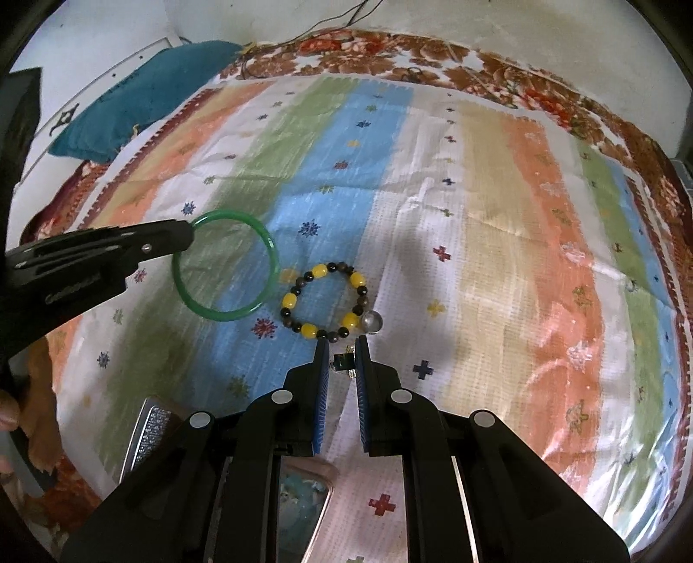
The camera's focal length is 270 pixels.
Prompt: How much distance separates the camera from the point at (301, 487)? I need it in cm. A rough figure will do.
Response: I'd estimate 16 centimeters.

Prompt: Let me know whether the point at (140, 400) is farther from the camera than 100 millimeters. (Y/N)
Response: Y

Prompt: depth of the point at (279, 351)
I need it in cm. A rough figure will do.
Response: I'd say 22 centimeters.

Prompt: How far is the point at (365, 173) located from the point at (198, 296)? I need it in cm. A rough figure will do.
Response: 24 centimeters or so.

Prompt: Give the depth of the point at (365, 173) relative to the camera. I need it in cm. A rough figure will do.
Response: Approximately 31 centimeters.

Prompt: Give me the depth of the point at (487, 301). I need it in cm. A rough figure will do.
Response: The depth is 23 centimeters.

